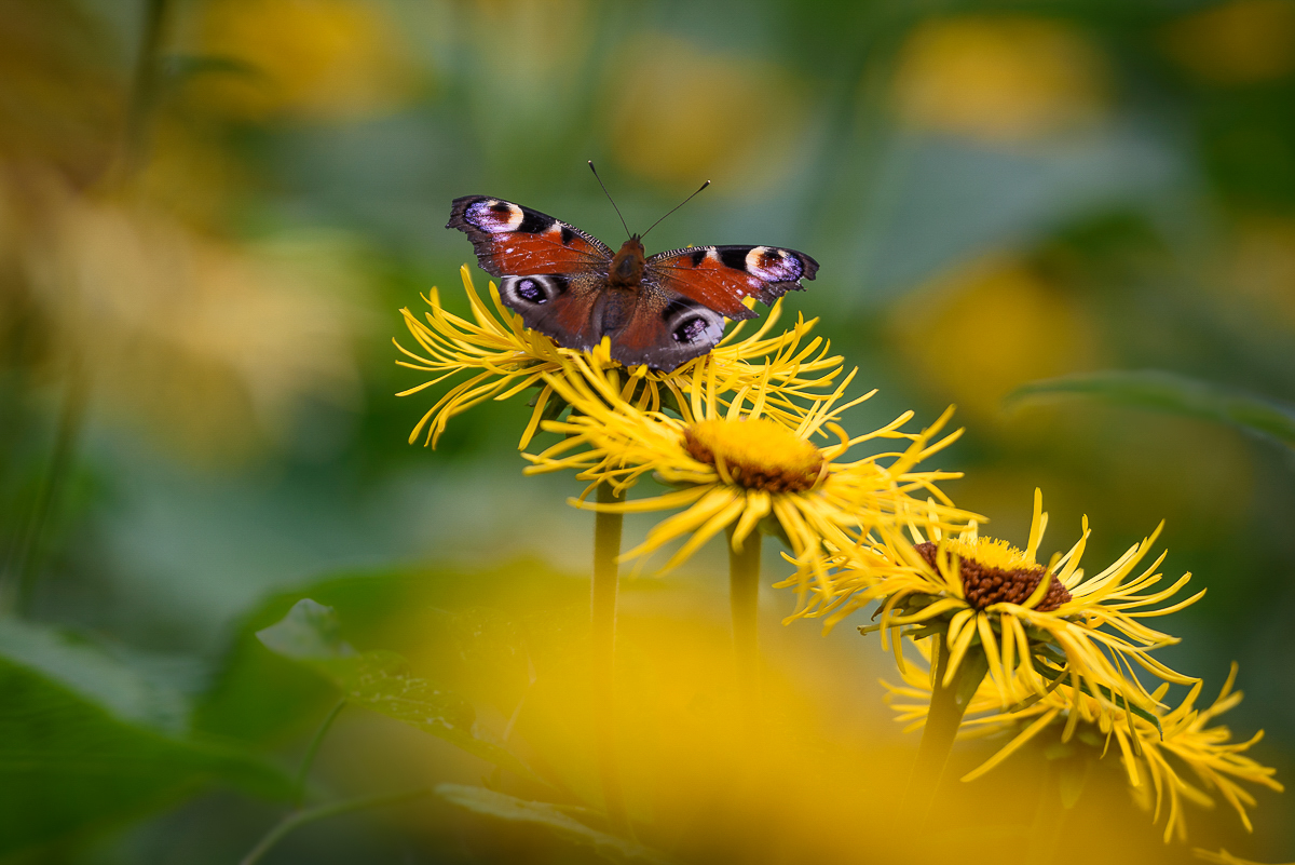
viewer distance to the butterfly located at (622,283) = 17 cm
